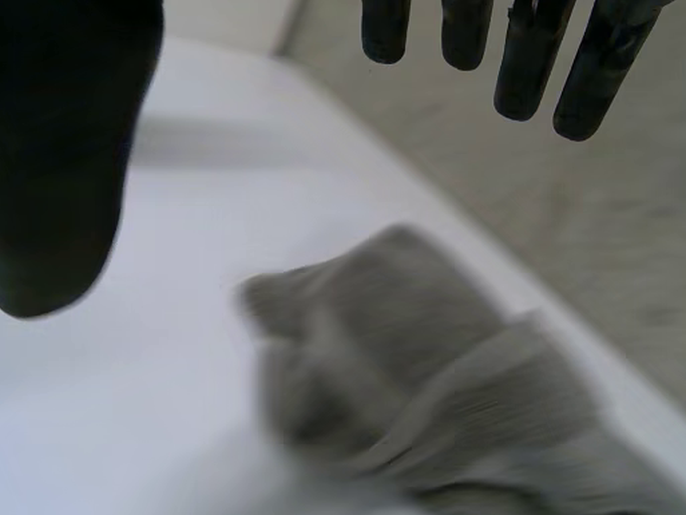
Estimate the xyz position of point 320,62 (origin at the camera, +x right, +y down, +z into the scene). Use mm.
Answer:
(-41, -353, 948)

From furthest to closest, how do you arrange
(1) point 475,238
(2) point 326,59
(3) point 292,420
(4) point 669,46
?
(2) point 326,59 → (1) point 475,238 → (4) point 669,46 → (3) point 292,420

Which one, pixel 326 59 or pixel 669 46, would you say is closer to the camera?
pixel 669 46

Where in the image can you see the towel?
[436,399]

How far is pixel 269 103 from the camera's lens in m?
0.796

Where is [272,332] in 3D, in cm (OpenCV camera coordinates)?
(-5.3, 5.6, 40.0)

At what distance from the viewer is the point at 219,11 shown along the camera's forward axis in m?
0.868

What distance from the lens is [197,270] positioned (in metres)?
0.430

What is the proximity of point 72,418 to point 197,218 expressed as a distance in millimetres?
229

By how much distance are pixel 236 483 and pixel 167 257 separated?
19.3cm

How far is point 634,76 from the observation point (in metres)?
0.599

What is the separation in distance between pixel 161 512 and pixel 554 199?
1.938ft

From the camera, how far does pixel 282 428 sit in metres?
0.346

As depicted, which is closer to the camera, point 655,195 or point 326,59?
point 655,195

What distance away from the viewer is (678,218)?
23.11 inches

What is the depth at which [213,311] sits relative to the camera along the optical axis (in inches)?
15.78

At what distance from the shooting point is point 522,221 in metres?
0.719

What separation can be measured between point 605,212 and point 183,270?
507 millimetres
